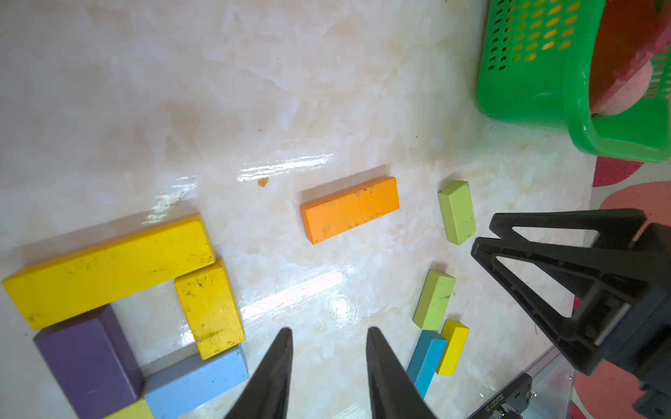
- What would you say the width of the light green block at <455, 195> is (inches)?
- ~1.3 in
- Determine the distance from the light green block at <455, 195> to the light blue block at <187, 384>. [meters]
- ~0.268 m
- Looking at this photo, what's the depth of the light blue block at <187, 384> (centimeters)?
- ~16.0 cm
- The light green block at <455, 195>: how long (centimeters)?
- ~6.4 cm
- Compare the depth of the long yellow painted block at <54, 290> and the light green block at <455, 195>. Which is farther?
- the light green block
